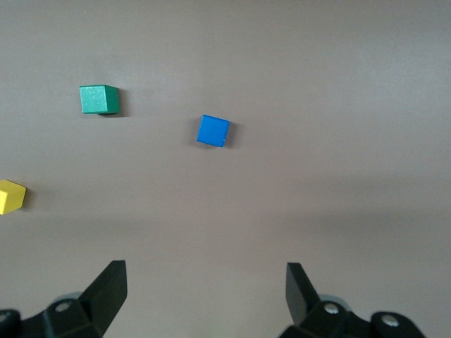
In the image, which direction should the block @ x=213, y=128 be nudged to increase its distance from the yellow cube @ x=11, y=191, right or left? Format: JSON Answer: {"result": "right"}
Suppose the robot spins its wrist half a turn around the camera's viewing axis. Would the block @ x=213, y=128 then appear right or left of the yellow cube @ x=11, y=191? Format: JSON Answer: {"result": "left"}
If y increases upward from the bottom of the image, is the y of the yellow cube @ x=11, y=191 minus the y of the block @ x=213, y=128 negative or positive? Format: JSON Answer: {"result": "negative"}
